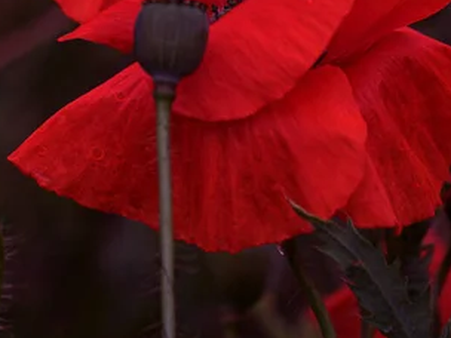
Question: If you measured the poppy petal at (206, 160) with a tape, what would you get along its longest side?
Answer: 2.4 inches.

